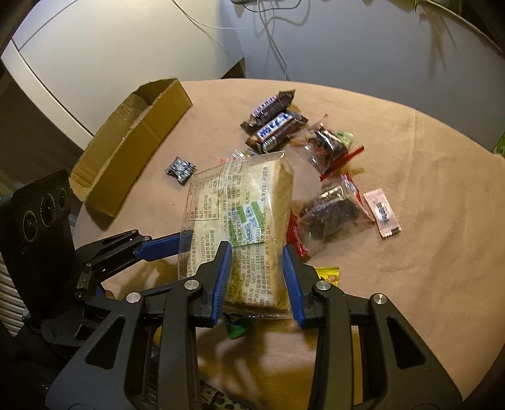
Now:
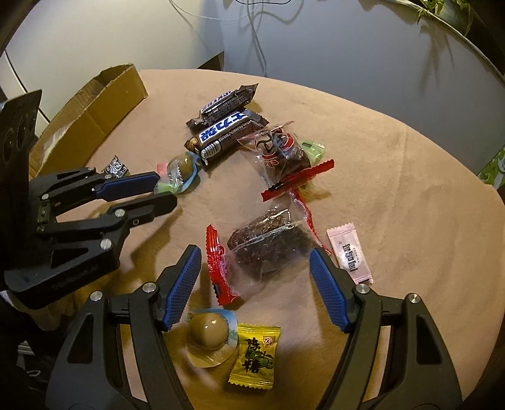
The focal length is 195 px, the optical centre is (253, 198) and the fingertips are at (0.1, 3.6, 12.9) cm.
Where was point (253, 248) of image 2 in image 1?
[318, 213]
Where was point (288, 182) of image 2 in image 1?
[335, 166]
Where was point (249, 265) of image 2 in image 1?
[315, 227]
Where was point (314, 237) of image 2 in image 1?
[360, 206]
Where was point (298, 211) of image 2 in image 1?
[348, 188]
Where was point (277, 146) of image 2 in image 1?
[324, 141]
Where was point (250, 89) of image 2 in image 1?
[289, 94]
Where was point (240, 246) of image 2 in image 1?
[309, 212]
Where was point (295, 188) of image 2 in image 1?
[345, 172]
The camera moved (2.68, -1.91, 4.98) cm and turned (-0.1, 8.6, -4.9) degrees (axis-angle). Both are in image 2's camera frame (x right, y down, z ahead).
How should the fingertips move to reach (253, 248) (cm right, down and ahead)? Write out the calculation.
Match in image 1: (318, 213)
Lens distortion: small
Corrected for the turn = (318, 213) rotated by (0.1, -8.6, 4.9) degrees = (285, 216)
Disparity in x = 285 - 253 = 32 px
Pixels from centre = 285 - 253 = 32 px
Depth = (focal length × move right - pixels from centre × move ahead) / disparity = (195 × 2.68 - 32 × 4.98) / 32 = (522.6 - 159.36) / 32 = 363.24 / 32 = 11.4 cm
Right of the camera = (x - centre x) × depth / focal length = (253 - 253) × 11.4 / 195 = 0.0 cm
Down from the camera = (y - centre y) × depth / focal length = (248 - 198) × 11.4 / 195 = 2.9 cm
From the fingertips = (right, down, depth) - fingertips = (0.0, 2.9, 11.4) - (0.1, 3.6, 12.9) = (-0.1, -0.7, -1.5) cm
Between the fingers? maybe
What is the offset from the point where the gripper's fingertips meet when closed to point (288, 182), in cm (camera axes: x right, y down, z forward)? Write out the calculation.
Match in image 1: (335, 166)
Lens distortion: too large to triangulate
Estimated depth ≈ 13.1 cm
Right of the camera = (x - centre x) × depth / focal length = (288 - 253) × 13.1 / 195 = 2.4 cm
Down from the camera = (y - centre y) × depth / focal length = (182 - 198) × 13.1 / 195 = -1.1 cm
From the fingertips = (right, down, depth) - fingertips = (2.4, -1.1, 13.1) - (0.1, 3.6, 12.9) = (2.3, -4.7, 0.2) cm
Between the fingers? no
